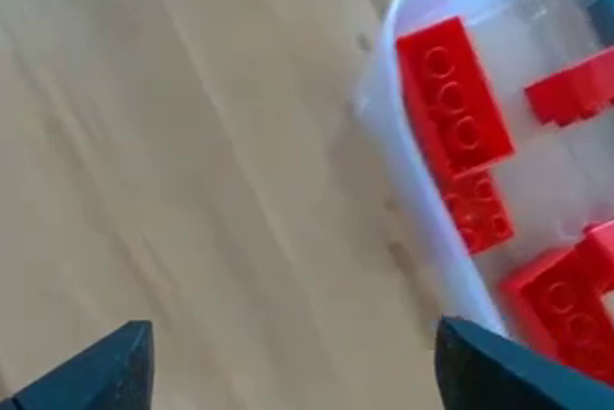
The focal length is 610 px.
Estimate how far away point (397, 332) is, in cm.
27.7
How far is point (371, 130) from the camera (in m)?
0.277
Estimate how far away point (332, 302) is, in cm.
27.4
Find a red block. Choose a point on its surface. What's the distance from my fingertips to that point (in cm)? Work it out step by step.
Where the fingertips would meet: pixel (302, 344), depth ≈ 10.9 cm
Red block: pixel (453, 115), depth ≈ 25.7 cm
Ahead = object depth − fingertip depth = 25.7 − 10.9 = 14.8 cm
Right of the fingertips ≈ 7.9 cm
Down from the fingertips ≈ -7.2 cm
Distance = √(ahead² + right² + down²) = √(14.8² + 7.9² + (-7.2)²) = 18.3 cm
